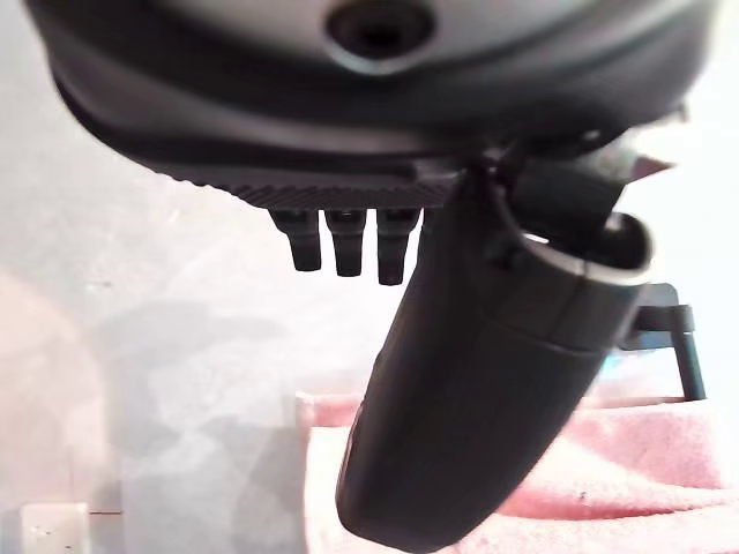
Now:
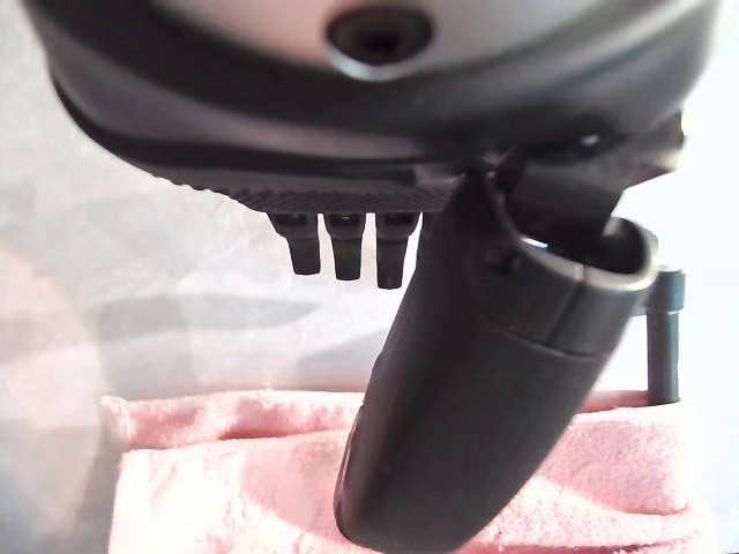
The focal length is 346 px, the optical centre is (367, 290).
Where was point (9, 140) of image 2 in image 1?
[37, 231]
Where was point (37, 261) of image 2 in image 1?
[41, 313]
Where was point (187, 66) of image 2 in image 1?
on the gripper
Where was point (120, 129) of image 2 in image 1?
on the gripper
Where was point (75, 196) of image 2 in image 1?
[80, 268]
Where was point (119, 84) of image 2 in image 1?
on the gripper
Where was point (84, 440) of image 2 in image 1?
[78, 423]
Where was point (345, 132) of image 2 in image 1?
on the gripper
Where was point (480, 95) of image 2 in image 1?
on the gripper
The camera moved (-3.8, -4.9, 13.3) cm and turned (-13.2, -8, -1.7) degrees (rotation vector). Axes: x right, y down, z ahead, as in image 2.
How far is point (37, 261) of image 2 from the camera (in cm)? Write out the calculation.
Match in image 1: (41, 313)
Lens distortion: small
With the camera's turn undone = (41, 313) rotated by (13.2, 8, 1.7) degrees = (119, 226)
Parallax in x = 119 - 37 = 82 px
Pixels from centre = 119 - 367 = -248 px
Depth = (focal length × move right - pixels from centre × move ahead) / parallax = (346 × (-3.8) - (-248) × 13.3) / 82 = (-1314.8 - (-3298.4)) / 82 = 1983.6 / 82 = 24.2 cm
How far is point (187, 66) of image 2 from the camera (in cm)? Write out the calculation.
Match in image 1: it moves with the camera, so can't triangulate
Depth by eye ≈ 4.4 cm
